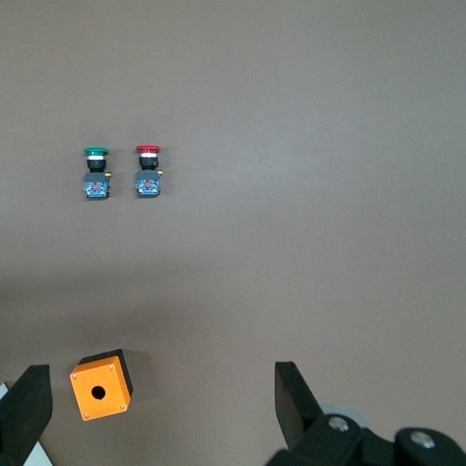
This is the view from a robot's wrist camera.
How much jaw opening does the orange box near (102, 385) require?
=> Approx. 8.2 cm
